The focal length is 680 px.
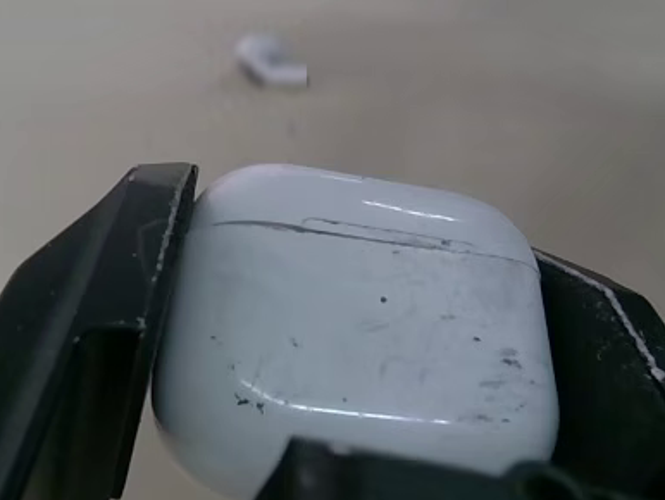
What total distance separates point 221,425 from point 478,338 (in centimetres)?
3.0

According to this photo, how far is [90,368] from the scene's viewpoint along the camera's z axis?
0.064 metres

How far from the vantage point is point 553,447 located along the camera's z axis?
79mm

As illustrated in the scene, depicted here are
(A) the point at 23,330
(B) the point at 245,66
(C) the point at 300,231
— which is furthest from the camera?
(B) the point at 245,66

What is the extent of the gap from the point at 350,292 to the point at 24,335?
0.115 ft

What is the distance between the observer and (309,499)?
0.170 ft

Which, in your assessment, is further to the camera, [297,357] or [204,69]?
[204,69]

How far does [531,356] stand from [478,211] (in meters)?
0.021

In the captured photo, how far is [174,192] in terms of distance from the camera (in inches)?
3.34

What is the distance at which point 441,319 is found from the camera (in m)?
0.079

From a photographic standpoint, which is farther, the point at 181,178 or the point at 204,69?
the point at 204,69

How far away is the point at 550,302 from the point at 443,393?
24 mm

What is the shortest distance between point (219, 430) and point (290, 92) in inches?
7.12

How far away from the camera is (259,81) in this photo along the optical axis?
24.1cm

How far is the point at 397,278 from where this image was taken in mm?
81

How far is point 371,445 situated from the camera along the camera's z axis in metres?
0.071

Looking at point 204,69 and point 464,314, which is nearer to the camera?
point 464,314

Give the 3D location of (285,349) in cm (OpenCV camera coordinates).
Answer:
(-0.5, 1.1, 7.3)

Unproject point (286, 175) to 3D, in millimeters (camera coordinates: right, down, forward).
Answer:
(-6, -10, 89)

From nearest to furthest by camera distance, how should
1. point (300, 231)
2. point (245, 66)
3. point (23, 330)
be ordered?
point (23, 330) → point (300, 231) → point (245, 66)

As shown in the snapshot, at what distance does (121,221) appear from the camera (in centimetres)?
7.7

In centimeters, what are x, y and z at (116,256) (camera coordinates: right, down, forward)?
(-2.3, 0.1, 7.2)

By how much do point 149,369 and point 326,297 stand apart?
22mm
